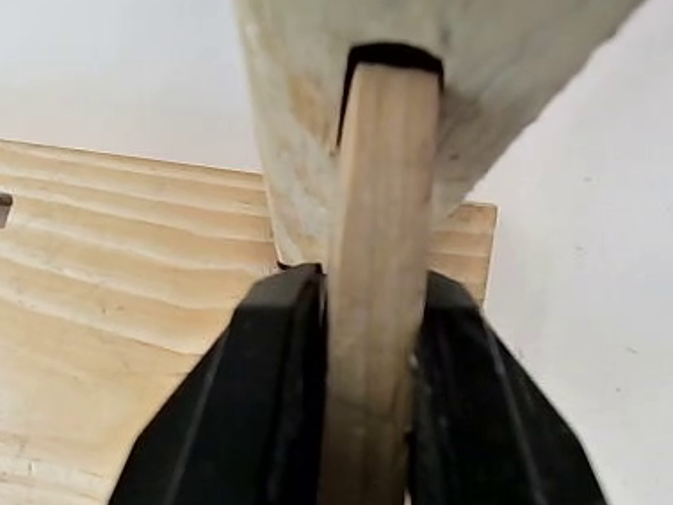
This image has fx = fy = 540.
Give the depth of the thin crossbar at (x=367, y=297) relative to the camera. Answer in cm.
6.8 centimetres

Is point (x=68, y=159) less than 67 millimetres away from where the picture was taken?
no

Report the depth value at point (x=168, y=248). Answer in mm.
154 millimetres

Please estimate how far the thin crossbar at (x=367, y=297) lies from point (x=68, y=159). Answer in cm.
12.5 centimetres

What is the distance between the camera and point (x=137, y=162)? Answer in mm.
156 millimetres

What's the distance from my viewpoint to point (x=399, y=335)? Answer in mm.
68 millimetres

